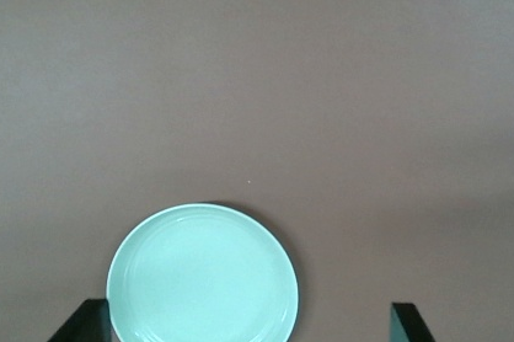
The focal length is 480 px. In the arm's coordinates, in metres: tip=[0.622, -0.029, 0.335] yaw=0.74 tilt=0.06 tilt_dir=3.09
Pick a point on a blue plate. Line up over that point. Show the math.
Blue plate: at (204, 294)
Going straight down, the gripper lands at: (286, 173)
Error right in the image: about -0.091 m
Error up in the image: about -0.131 m
Image right, in the arm's axes = (cos(yaw), sin(yaw)) = (cos(0.74), sin(0.74)) = (0.738, 0.674)
Image up, in the arm's axes = (-sin(yaw), cos(yaw)) = (-0.674, 0.738)
Move = error right * image right + error up * image up = -0.091 * (0.738, 0.674) + (-0.131) * (-0.674, 0.738) = (0.021, -0.158) m
New position = tip + move = (0.622, -0.029) + (0.021, -0.158) = (0.643, -0.187) m
Distance to move = sqrt(0.021^2 + (-0.158)^2) = 0.159 m
Lined up before the move (within 0.02 m)? 0.159 >= 0.02, so no
